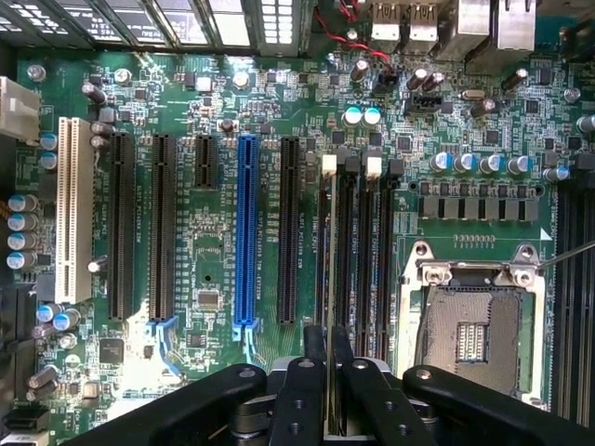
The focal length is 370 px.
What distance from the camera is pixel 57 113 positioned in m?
0.179

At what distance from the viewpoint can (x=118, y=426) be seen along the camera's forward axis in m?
0.074

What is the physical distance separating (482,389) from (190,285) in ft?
0.445

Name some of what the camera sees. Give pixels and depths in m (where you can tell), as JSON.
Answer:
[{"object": "ram", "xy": [332, 278]}, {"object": "CPU socket", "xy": [474, 324], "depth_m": 0.186}]

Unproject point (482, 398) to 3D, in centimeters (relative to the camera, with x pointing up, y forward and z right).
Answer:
(-4.2, 8.9, 4.6)

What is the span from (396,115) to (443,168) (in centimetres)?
3.6

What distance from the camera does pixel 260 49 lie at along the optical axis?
0.177 metres

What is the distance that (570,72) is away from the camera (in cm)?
18.8

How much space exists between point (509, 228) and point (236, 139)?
0.147 metres

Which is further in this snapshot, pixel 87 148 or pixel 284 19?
pixel 87 148

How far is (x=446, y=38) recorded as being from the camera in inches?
6.62

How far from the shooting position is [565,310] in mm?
185

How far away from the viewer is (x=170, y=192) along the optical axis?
0.179m

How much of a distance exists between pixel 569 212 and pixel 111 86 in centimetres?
24.1

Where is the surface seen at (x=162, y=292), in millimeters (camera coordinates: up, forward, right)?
(-31, 176, -65)

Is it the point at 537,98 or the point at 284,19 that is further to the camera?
the point at 537,98

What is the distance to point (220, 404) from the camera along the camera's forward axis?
0.089 metres

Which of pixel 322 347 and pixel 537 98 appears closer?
pixel 322 347
